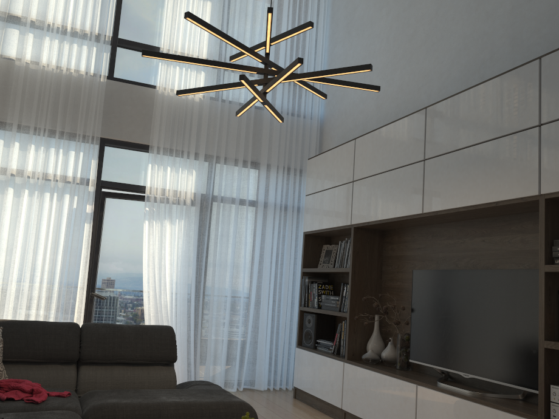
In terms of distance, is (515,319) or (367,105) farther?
(367,105)

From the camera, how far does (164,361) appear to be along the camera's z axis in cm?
368

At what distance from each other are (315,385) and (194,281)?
157 cm

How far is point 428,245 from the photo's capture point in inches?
168

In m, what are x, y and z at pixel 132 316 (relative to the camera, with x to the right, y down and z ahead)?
(-1.55, 1.13, 5.63)

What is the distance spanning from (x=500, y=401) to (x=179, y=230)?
3375 millimetres

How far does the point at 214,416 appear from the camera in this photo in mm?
3055

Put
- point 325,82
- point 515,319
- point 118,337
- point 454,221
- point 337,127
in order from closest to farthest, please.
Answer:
point 325,82
point 515,319
point 118,337
point 454,221
point 337,127

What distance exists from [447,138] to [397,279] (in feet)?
4.62

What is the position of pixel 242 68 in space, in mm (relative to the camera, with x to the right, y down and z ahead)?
(-180, -686, 2636)

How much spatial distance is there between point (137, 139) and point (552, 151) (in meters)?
4.02

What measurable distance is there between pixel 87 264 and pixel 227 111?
7.05ft

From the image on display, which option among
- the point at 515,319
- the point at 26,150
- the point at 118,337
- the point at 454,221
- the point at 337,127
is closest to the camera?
the point at 515,319

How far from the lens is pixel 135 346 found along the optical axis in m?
3.65

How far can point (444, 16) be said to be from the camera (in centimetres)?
445

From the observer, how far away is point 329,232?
208 inches

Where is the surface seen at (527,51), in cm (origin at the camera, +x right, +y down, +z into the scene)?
(164, -104, 359)

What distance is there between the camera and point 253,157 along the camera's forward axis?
6070 mm

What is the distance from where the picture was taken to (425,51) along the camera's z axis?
4636mm

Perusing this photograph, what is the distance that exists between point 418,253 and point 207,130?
266 cm

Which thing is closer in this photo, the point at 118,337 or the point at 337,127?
the point at 118,337

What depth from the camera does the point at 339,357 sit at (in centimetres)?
474

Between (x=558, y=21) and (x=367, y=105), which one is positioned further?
(x=367, y=105)
